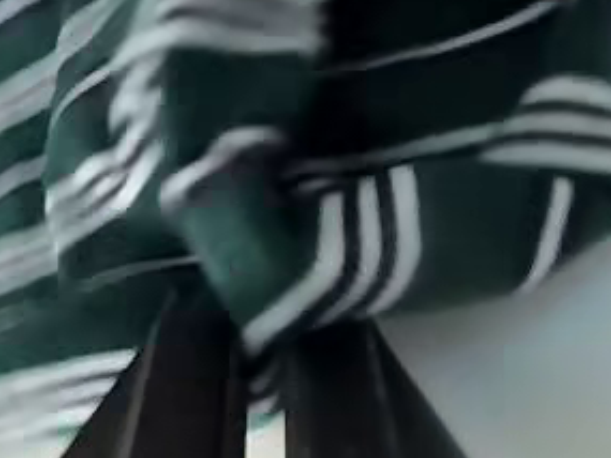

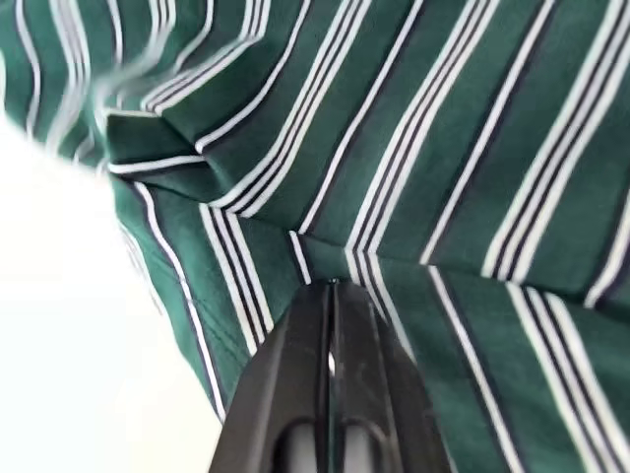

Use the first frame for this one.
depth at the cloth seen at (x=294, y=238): 7.9 centimeters
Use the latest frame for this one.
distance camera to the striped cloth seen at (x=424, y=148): 9.2 centimeters
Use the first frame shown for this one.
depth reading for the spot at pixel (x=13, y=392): 12.7 centimeters
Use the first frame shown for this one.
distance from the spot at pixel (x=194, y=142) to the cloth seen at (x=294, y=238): 2.3 centimeters
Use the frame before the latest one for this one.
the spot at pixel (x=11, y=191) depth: 14.0 centimeters
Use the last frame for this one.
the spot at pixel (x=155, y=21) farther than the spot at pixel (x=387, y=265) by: 3.6 centimeters
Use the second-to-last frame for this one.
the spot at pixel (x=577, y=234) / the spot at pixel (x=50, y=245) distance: 9.7 centimeters
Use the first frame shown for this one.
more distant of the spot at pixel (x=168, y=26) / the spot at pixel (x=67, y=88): The spot at pixel (x=67, y=88)
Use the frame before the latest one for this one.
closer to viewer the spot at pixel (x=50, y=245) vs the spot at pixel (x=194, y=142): The spot at pixel (x=194, y=142)
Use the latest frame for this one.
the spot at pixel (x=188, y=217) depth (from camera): 10.6 centimeters
